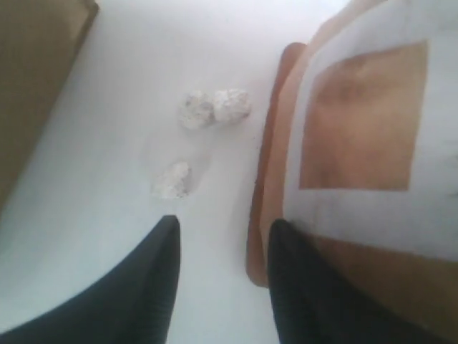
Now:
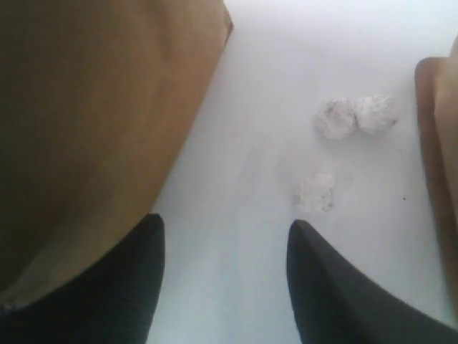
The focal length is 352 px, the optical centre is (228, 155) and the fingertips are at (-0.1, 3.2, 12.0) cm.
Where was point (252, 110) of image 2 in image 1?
[116, 100]
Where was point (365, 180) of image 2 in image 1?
[217, 167]
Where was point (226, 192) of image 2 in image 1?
[88, 184]
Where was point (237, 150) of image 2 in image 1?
[100, 141]
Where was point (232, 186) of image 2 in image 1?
[94, 178]
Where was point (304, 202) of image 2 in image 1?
[159, 190]
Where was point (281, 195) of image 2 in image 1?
[141, 184]
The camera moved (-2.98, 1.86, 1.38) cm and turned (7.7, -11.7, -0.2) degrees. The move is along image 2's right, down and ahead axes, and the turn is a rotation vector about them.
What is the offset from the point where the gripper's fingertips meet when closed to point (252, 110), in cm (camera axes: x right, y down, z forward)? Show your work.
Same point in image 1: (116, 100)
Lens distortion: small
Without the rotation = (116, 100) rotated by (-7.7, 11.7, 0.2) degrees = (192, 149)
Parallax in x = 192 - 252 = -60 px
Pixels from centre = 192 - 228 = -36 px
Depth = (focal length * move right - pixels from centre * move ahead) / parallax = (352 * (-2.98) - (-36) * 1.38) / (-60) = (-1048.96 - (-49.68)) / (-60) = -999.28 / (-60) = 16.7 cm
Right of the camera = (x - centre x) * depth / focal length = (252 - 228) * 16.7 / 352 = 1.1 cm
Down from the camera = (y - centre y) * depth / focal length = (110 - 155) * 16.7 / 352 = -2.1 cm
Offset = (right, down, depth) - fingertips = (1.1, -2.1, 16.7) - (-0.1, 3.2, 12.0) = (1.2, -5.3, 4.7) cm
If I closed now, would that point be between the fingertips? no
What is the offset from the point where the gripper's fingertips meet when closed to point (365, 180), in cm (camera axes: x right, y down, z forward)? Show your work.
Same point in image 1: (217, 167)
Lens distortion: small
Without the rotation = (217, 167) rotated by (-7.7, 11.7, 0.2) degrees = (290, 216)
Parallax in x = 290 - 365 = -75 px
Pixels from centre = 290 - 228 = 62 px
Depth = (focal length * move right - pixels from centre * move ahead) / parallax = (352 * (-2.98) - 62 * 1.38) / (-75) = (-1048.96 - 85.56) / (-75) = -1134.52 / (-75) = 15.1 cm
Right of the camera = (x - centre x) * depth / focal length = (365 - 228) * 15.1 / 352 = 5.9 cm
Down from the camera = (y - centre y) * depth / focal length = (180 - 155) * 15.1 / 352 = 1.1 cm
Offset = (right, down, depth) - fingertips = (5.9, 1.1, 15.1) - (-0.1, 3.2, 12.0) = (6.0, -2.1, 3.1) cm
If I closed now, would that point be between the fingertips? no
